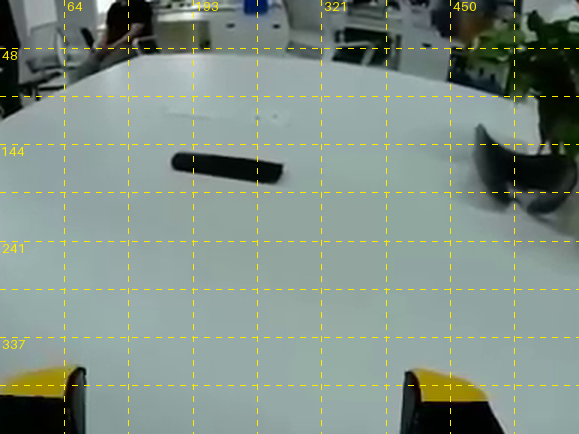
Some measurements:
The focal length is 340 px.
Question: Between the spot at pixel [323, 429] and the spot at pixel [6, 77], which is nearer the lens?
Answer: The spot at pixel [323, 429].

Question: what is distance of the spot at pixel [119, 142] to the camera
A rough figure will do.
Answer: 51 cm.

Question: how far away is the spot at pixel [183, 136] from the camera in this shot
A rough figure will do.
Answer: 53 cm.

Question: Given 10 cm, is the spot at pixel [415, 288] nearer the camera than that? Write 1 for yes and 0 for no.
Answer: 0

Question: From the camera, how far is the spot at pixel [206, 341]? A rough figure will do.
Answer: 25 cm.

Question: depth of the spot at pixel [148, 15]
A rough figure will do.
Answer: 214 cm.

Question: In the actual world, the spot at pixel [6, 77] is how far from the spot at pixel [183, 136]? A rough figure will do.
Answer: 209 cm.

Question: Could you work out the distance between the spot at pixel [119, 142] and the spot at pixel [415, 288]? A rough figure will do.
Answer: 49 cm.

